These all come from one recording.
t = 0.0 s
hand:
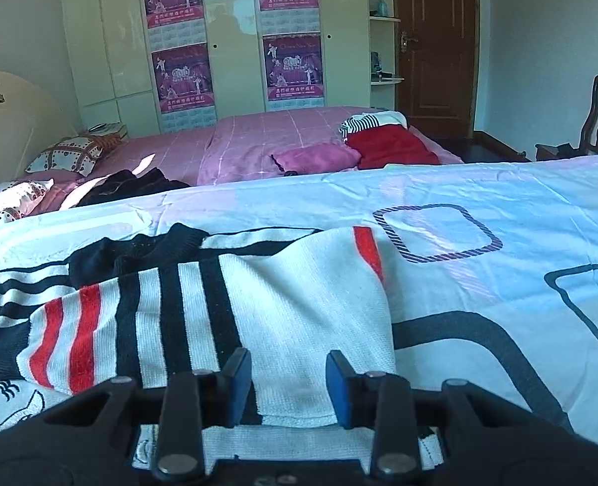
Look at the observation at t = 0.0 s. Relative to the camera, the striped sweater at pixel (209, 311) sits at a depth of twenty-eight centimetres.
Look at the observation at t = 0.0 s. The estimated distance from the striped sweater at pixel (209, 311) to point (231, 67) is two hundred forty-one centimetres.
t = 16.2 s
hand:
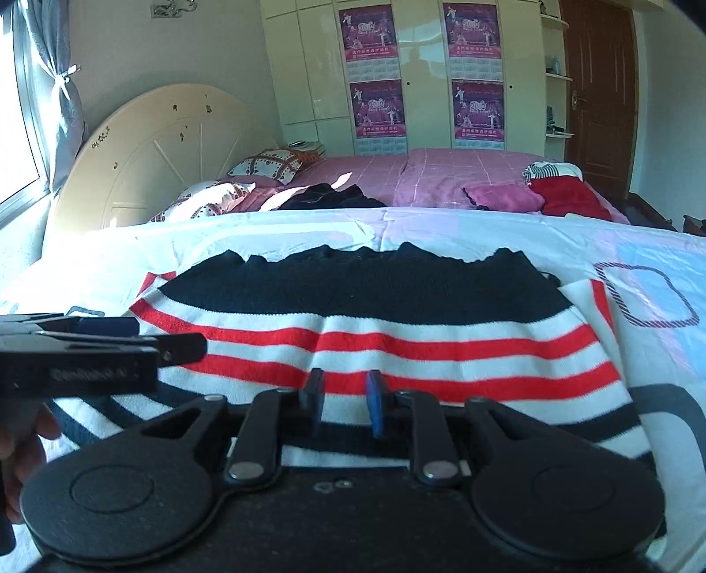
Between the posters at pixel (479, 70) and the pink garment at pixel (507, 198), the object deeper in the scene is the posters.
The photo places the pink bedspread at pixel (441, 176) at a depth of one hundred twenty-seven centimetres.
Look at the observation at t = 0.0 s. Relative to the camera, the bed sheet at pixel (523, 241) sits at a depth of thirty-five centimetres.
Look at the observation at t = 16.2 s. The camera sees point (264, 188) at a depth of one hundred forty-seven centimetres.
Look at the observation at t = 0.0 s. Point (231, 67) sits two hundred thirty-one centimetres from the camera.
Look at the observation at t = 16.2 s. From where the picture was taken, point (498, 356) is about twenty centimetres away.
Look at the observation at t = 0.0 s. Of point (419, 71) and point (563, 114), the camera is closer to point (563, 114).
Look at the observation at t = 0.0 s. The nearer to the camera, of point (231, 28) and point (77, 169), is point (77, 169).
